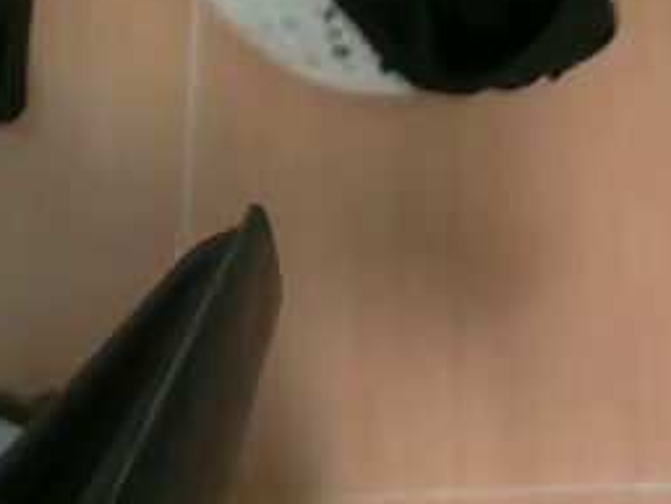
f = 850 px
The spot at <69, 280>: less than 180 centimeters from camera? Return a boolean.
true
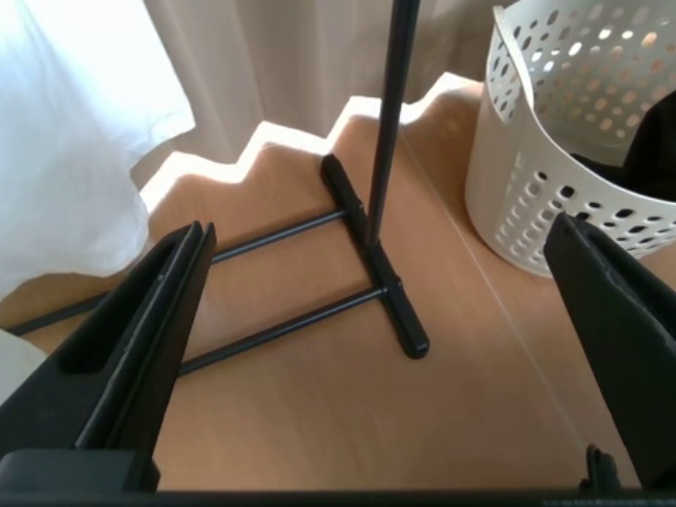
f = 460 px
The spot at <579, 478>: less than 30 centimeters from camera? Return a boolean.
false
